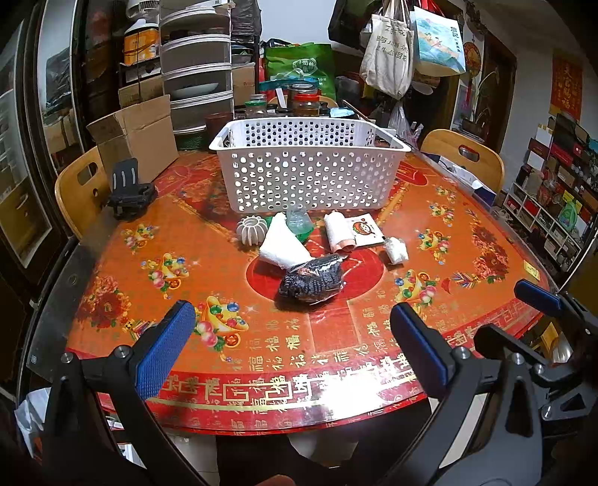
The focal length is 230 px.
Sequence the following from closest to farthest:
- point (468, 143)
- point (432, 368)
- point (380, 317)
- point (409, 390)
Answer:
point (432, 368), point (409, 390), point (380, 317), point (468, 143)

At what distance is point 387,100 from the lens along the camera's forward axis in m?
0.939

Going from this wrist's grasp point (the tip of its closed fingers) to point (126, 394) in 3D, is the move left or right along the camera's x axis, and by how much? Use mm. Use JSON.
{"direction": "left", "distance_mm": 51}

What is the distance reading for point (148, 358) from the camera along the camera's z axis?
6.3 cm

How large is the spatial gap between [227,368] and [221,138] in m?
0.314

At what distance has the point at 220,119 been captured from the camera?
1.796ft

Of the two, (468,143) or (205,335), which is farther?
(468,143)

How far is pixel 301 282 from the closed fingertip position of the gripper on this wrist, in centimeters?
9.5

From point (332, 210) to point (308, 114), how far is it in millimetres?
474

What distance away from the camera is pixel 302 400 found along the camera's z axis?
0.168m

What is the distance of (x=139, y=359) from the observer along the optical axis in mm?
60

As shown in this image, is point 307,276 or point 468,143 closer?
point 307,276

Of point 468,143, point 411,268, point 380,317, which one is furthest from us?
point 468,143

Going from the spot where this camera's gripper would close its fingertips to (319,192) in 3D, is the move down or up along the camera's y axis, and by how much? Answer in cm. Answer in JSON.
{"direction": "up", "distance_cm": 10.1}

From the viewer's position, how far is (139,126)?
387 mm

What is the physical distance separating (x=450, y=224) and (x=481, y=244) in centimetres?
7.5

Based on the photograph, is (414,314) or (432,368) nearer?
(432,368)

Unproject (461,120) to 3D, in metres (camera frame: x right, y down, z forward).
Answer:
(1.713, -1.175, 1.643)

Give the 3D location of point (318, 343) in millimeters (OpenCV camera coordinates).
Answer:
(25, 107, 213)

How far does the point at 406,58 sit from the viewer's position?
0.668m

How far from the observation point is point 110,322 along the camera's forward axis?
20.5 cm

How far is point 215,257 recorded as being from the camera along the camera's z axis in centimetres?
30.2

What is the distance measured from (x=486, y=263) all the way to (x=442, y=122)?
2.158 metres

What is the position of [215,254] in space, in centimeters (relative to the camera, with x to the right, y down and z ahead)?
(-10.7, 2.4, 30.6)

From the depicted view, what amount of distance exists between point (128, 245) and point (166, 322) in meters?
0.316

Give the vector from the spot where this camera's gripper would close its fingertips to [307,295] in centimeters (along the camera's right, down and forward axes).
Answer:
(1.5, 2.4, 9.5)

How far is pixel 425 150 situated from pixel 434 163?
0.225m
